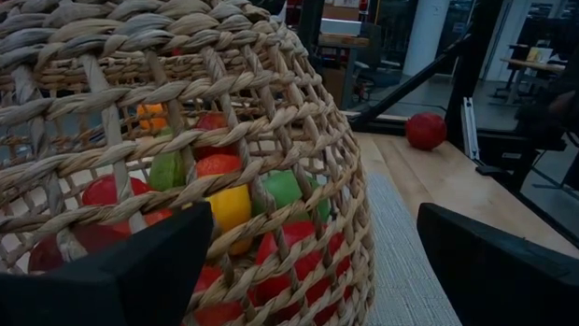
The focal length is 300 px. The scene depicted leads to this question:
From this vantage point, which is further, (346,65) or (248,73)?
(346,65)

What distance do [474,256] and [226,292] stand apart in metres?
0.118

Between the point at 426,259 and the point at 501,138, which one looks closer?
the point at 426,259

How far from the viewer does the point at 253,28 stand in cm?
17.5

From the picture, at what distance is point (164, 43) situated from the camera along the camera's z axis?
0.484 feet

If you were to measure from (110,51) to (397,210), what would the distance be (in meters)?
0.403

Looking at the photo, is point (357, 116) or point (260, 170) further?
point (357, 116)

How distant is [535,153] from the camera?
0.713 m

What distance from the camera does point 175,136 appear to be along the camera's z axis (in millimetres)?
147

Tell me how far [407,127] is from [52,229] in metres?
0.688

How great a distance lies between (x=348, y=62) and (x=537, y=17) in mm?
4395

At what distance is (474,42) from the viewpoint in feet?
2.123

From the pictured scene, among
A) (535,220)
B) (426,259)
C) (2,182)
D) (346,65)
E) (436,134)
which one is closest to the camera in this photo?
(2,182)

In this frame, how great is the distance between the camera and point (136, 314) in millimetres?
63

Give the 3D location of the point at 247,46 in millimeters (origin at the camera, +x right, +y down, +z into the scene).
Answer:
(-24, -65, 169)

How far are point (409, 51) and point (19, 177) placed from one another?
19.707ft

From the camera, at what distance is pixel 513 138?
2.356 ft

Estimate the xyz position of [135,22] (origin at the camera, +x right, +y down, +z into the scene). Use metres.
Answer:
(-0.073, -0.067, 0.145)

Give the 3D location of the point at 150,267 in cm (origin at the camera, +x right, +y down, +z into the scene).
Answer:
(-3.3, 2.5, 7.1)

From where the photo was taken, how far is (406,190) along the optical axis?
0.501m

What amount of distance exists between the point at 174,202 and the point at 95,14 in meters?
0.096

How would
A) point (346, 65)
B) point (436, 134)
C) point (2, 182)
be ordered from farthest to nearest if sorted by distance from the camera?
point (346, 65) > point (436, 134) > point (2, 182)

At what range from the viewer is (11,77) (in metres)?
0.145
